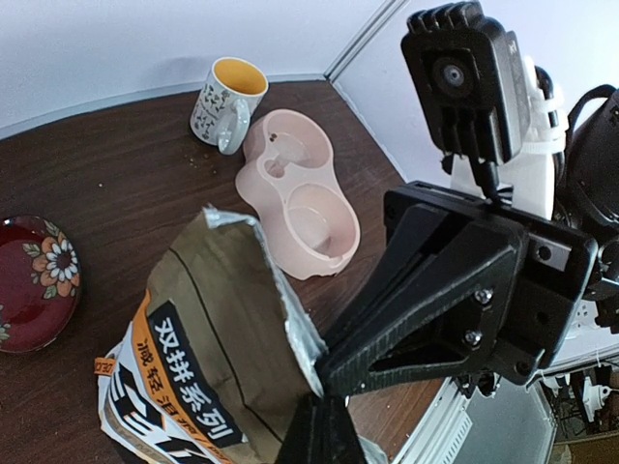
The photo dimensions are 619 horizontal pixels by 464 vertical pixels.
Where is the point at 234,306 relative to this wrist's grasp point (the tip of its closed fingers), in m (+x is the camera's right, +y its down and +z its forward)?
(-0.027, -0.033, 0.005)

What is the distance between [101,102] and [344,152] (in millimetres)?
482

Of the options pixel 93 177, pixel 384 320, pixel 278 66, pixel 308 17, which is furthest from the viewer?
pixel 278 66

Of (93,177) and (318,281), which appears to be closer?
(93,177)

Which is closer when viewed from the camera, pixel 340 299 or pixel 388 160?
pixel 340 299

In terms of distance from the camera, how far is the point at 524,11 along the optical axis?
0.458m

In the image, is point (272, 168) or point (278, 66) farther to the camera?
point (278, 66)

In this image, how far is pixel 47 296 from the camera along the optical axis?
0.882 feet

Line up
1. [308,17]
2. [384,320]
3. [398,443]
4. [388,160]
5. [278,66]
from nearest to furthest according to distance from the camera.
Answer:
[384,320]
[398,443]
[308,17]
[278,66]
[388,160]

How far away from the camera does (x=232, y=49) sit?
523 mm

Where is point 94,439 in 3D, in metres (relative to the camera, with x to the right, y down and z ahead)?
(-0.235, 0.207, 0.242)

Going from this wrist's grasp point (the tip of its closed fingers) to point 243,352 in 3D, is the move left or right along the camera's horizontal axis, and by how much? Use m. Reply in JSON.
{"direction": "left", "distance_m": 0.025}

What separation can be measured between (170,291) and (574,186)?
19.6cm

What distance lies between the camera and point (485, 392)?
60.5 cm

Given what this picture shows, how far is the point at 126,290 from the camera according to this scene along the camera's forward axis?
332 millimetres

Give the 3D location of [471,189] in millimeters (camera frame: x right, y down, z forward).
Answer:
(72, -24, 139)

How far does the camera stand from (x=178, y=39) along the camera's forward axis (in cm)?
42.0

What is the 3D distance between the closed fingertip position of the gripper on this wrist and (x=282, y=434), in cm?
1.7

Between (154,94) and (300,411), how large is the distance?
1.848ft

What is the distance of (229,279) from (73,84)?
1.592ft

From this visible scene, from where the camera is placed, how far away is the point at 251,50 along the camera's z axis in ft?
1.833

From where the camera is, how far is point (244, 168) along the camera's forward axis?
1.564ft

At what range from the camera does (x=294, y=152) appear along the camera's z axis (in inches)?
22.45

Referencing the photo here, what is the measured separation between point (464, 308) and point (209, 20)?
54.5cm

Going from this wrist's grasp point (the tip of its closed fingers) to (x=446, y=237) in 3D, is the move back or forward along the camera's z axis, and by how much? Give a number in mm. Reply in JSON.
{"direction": "forward", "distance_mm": 30}

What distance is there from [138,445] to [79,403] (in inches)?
6.56

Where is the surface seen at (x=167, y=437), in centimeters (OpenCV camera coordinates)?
(-8.0, 10.4, 13.9)
